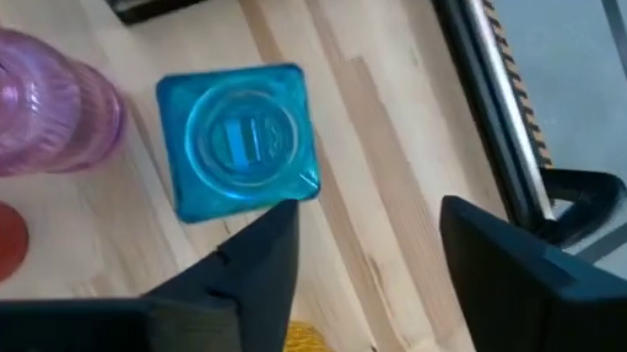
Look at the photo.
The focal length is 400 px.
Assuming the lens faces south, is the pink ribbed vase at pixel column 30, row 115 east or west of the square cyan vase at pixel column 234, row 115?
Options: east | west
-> east
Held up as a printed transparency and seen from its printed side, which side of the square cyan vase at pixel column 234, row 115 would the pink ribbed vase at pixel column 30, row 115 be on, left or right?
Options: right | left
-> left
